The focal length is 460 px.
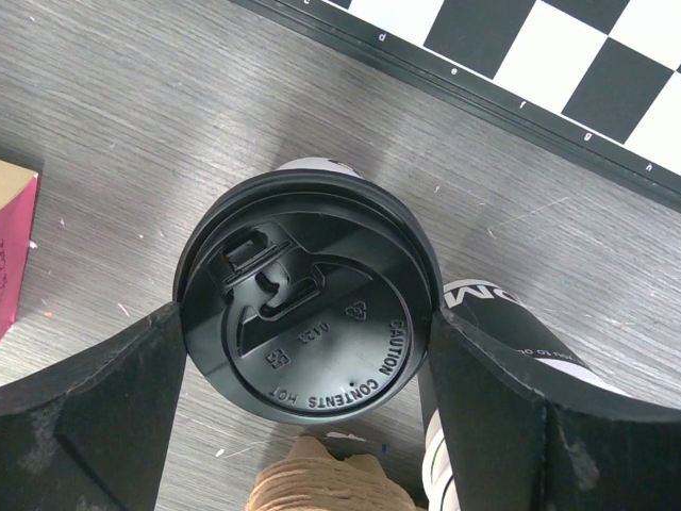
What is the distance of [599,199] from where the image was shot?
25.5 cm

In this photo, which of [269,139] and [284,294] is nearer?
[284,294]

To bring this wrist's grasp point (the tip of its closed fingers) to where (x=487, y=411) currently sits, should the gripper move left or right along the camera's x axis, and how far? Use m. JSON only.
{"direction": "right", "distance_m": 0.042}

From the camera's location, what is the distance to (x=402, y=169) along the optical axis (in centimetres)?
24.6

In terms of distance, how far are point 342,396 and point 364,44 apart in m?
0.15

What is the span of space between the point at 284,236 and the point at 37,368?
0.830 feet

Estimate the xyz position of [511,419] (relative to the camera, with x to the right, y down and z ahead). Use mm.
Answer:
(32, 31, 89)

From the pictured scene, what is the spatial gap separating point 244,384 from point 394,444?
0.20 meters

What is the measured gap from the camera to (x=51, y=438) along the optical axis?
0.228ft

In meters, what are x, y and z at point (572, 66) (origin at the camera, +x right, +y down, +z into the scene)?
(0.103, -0.084, 0.209)

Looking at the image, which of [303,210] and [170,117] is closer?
[303,210]

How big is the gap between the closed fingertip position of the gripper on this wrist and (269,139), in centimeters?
12.3

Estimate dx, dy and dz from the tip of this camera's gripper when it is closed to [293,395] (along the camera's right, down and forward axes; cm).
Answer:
(-0.5, 2.7, 0.3)

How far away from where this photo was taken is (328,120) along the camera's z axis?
23.5cm

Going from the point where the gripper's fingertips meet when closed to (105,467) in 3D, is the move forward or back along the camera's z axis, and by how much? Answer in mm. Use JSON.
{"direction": "back", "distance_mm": 61}

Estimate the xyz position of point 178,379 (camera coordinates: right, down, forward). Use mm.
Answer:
(-48, 37, 134)

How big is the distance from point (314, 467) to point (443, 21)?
9.45 inches

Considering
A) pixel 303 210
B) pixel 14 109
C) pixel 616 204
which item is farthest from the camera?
pixel 616 204

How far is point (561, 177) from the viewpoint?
249mm

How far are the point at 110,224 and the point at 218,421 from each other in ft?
0.49

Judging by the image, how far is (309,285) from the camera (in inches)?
5.49

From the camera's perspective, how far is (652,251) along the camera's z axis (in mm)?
267

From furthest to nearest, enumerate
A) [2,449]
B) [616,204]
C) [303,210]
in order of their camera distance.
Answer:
1. [616,204]
2. [303,210]
3. [2,449]

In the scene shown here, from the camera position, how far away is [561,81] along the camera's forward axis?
0.21 m

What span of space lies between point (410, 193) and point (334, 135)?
5.1 cm

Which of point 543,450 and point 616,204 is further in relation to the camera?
point 616,204

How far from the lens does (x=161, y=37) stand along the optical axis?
218 mm
